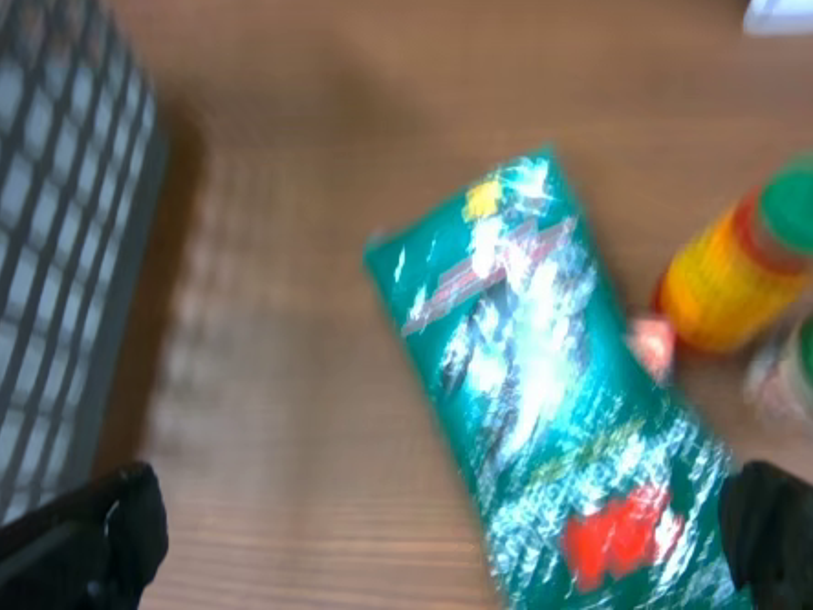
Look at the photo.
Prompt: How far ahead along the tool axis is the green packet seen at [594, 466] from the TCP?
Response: 6.5 inches

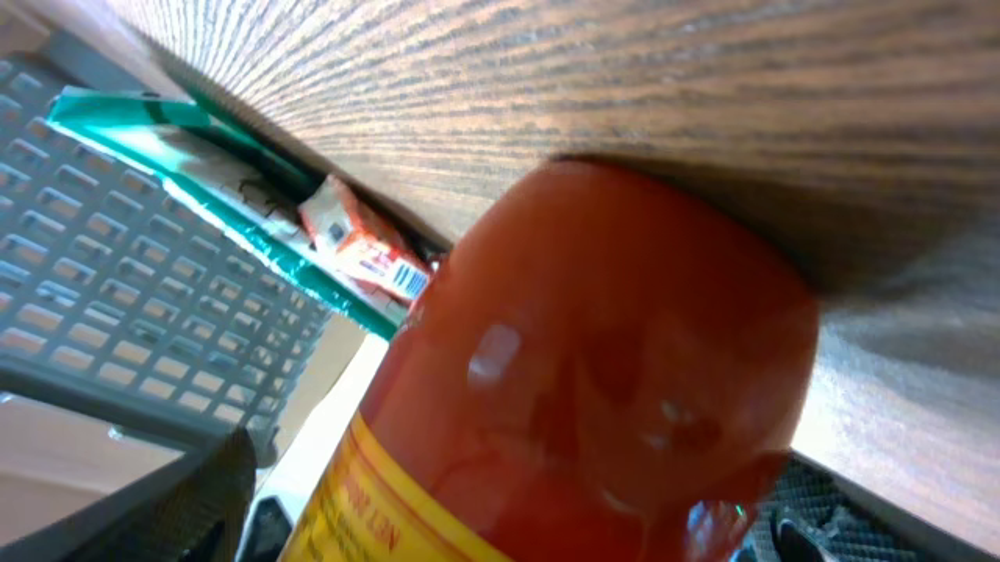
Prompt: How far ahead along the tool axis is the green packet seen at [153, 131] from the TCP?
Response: 7.2 inches

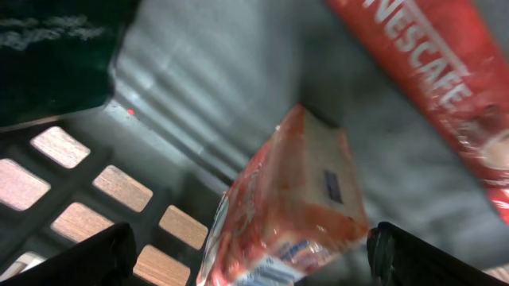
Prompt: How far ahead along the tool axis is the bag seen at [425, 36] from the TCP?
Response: 0.5 inches

